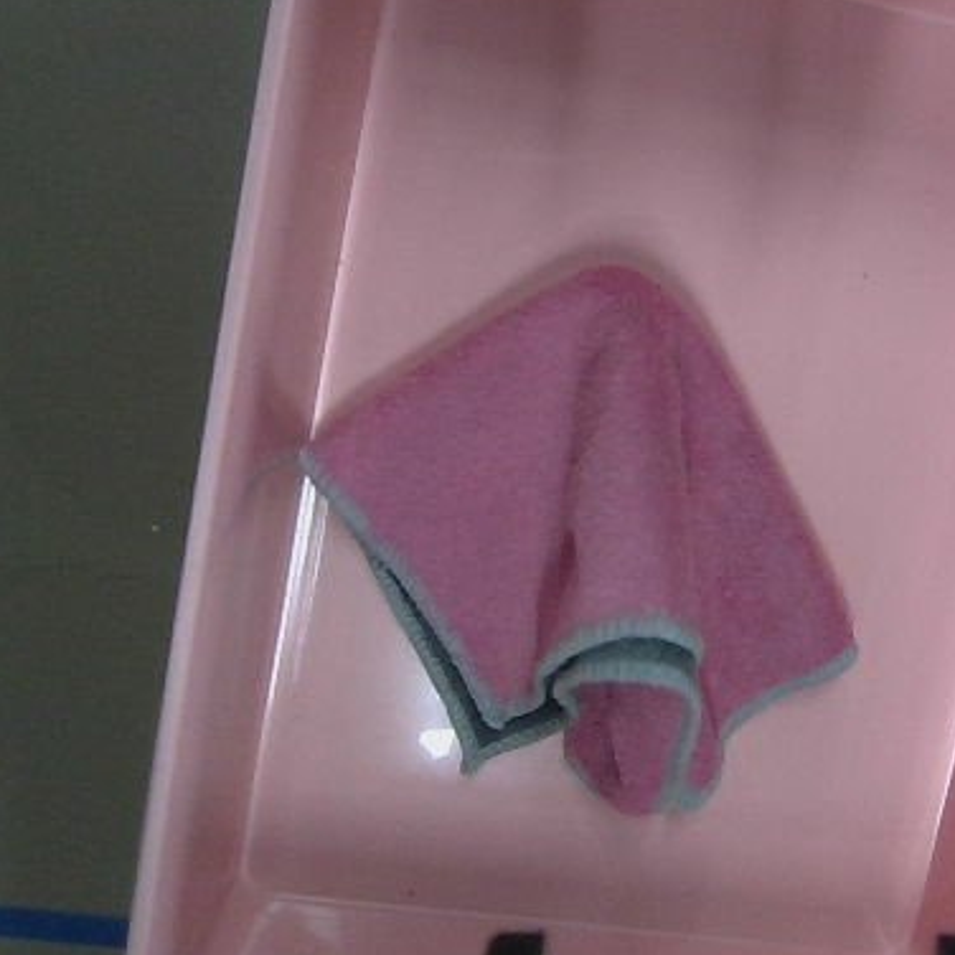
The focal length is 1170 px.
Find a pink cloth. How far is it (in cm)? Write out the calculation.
Location: (570, 506)
Edge pixels: (471, 333), (713, 786)
Span in the image = √((713 - 471)² + (786 - 333)²) = 514 px
Physical span ≈ 16.3 cm
Depth = focal length · physical span / span in the image = 1170 · 16.3 / 514 = 37.1 cm
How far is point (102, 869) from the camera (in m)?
0.36
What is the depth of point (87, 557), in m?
0.34
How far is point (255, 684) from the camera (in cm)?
33.7
